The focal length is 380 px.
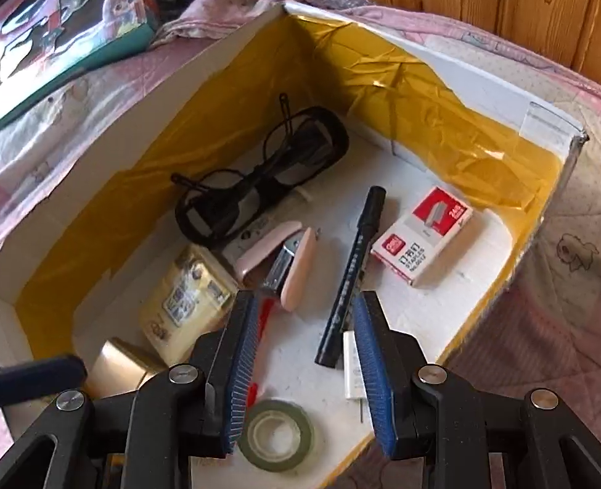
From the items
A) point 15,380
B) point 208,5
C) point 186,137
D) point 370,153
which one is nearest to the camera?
point 15,380

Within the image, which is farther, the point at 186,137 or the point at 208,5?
the point at 208,5

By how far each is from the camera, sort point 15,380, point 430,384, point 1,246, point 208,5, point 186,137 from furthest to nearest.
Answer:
point 208,5 > point 186,137 > point 1,246 > point 15,380 > point 430,384

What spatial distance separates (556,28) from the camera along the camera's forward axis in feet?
0.853

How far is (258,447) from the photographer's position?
22.2 cm

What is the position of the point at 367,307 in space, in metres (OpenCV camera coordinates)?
(0.019, 0.018, 0.108)

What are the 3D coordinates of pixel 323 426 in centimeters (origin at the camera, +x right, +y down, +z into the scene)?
(1.4, 11.6, 22.2)

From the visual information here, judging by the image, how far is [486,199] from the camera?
244 mm

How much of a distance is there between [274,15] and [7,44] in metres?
0.548

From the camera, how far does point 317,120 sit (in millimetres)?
287

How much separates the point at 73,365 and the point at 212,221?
0.496 ft

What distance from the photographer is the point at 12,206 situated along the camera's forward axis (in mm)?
388

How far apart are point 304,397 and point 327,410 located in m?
0.017

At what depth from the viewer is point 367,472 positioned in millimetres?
203

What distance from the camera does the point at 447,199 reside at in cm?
25.6

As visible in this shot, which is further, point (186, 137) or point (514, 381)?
point (186, 137)

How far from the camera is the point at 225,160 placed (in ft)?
0.964

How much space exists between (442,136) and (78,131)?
42.1 cm

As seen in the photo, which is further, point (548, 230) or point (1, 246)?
point (548, 230)

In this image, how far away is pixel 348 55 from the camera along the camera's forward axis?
0.773 ft

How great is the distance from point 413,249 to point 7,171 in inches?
19.31

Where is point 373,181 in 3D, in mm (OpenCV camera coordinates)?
(57, -48, 290)

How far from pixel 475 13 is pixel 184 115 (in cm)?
31.5
